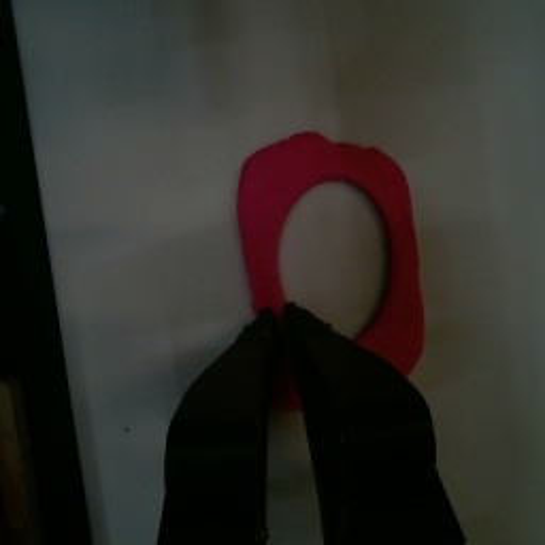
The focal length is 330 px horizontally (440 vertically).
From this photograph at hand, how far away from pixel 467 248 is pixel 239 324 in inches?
4.01

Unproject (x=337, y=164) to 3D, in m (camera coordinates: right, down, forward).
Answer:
(0.026, -0.033, 0.133)

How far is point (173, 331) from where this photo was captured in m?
0.14

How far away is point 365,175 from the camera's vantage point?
0.438 ft

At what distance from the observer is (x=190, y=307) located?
0.454ft

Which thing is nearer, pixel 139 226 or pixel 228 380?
pixel 228 380

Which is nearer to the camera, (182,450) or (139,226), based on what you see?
(182,450)

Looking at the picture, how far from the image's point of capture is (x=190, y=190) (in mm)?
137

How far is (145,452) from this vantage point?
140 mm

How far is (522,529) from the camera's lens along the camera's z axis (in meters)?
0.15

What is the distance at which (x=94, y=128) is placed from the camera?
135mm

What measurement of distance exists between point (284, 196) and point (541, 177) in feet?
0.38

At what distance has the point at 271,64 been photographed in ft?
0.45

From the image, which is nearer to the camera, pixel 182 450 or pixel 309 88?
pixel 182 450

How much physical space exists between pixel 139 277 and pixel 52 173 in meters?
0.05

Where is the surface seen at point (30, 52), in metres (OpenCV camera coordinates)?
(-0.098, -0.067, 0.133)

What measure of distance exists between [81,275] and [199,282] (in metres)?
0.05

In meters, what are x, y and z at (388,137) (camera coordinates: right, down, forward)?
(0.049, -0.043, 0.141)

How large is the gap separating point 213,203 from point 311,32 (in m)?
0.07

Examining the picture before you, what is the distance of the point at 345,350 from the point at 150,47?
0.387 feet

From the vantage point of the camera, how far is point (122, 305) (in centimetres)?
13.7
